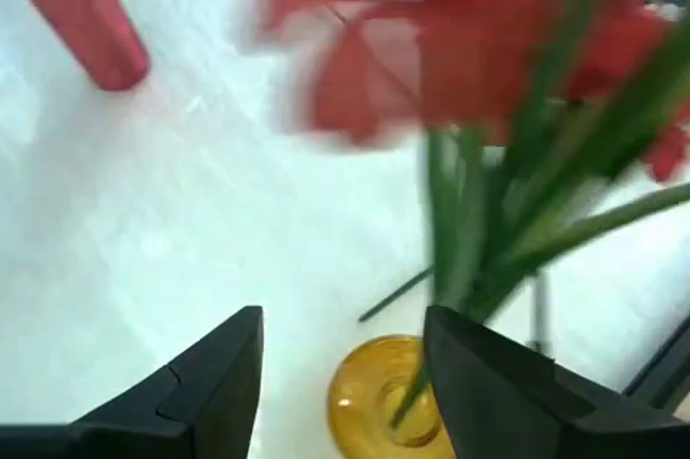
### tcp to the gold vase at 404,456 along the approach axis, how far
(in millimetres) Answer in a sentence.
The forward offset of the gold vase at 404,456 from the gripper's fingertips along the approach axis is 65 millimetres.

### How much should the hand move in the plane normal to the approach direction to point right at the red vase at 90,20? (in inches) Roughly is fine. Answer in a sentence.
To line the gripper up with the red vase at 90,20 in its own frame, it should move 6 inches left and 4 inches up.

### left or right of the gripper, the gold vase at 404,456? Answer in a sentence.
Aligning the TCP with the gold vase at 404,456 requires a shift to the right.

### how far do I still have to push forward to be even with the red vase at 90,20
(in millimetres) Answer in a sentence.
The red vase at 90,20 lies ahead of the gripper tips, along the gripper axis, by 242 millimetres.

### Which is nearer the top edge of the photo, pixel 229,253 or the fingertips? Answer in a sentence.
Pixel 229,253 is closer to the top edge than the fingertips.

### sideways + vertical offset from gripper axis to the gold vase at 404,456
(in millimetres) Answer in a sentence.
In the tool frame, pointing the fingers straight at the gold vase at 404,456 calls for a shift of 31 millimetres right and 102 millimetres down.

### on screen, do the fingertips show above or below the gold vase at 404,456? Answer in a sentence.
The fingertips appear above the gold vase at 404,456 in the picture.

